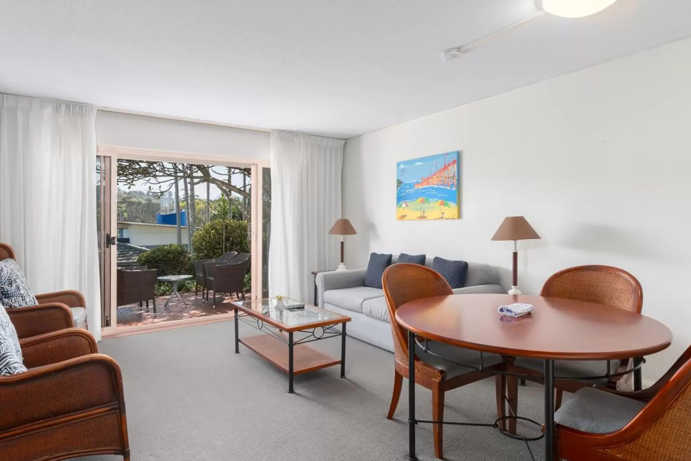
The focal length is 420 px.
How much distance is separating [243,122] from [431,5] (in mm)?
3138

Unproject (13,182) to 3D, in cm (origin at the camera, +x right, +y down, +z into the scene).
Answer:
(-304, -44, 382)

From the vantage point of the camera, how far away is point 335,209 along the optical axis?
19.6 feet

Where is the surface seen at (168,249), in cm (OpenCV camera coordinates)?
(-272, 29, 638)

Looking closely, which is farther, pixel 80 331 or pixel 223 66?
pixel 223 66

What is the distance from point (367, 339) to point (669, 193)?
2.69 meters

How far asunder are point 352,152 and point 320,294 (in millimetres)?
2145

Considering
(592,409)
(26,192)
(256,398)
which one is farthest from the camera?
(26,192)

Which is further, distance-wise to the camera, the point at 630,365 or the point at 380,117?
the point at 380,117

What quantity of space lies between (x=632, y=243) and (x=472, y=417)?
1765 millimetres

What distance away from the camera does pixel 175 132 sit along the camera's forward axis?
16.1ft

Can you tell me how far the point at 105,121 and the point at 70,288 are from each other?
1773mm

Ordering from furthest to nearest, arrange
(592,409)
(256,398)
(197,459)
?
(256,398) > (197,459) > (592,409)

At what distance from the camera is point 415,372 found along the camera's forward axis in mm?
2228

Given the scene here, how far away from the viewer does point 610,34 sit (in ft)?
9.15

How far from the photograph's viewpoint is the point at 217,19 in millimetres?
2528

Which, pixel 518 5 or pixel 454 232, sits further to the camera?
pixel 454 232

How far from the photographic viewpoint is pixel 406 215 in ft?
16.4

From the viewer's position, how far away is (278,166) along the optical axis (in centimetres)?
547

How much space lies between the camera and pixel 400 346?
7.69ft

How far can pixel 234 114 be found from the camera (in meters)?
4.64

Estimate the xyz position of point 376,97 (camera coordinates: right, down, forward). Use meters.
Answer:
(0.29, -1.26, 4.07)

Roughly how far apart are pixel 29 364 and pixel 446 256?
12.0 ft
